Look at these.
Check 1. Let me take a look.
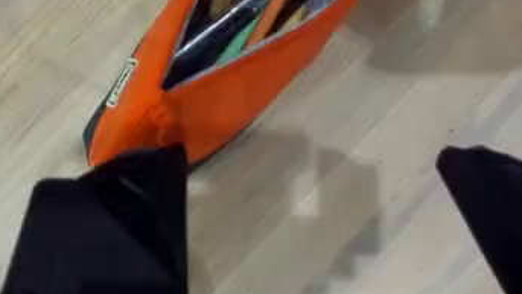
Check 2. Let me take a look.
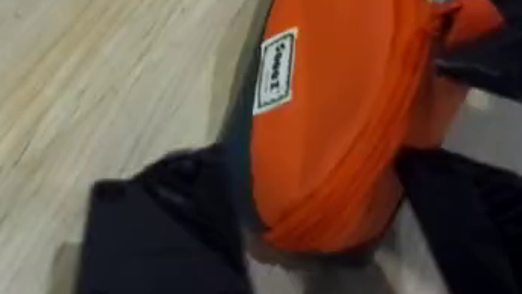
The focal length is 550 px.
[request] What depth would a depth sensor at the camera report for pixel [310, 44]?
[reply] 224 millimeters
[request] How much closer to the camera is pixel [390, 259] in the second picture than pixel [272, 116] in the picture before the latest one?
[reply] 162 millimeters
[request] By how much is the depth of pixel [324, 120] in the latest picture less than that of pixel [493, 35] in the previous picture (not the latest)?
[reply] 249 millimeters
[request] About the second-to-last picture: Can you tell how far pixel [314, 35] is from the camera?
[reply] 352 millimeters
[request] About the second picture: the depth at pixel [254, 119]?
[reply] 233 millimeters
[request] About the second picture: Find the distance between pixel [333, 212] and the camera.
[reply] 200 millimeters
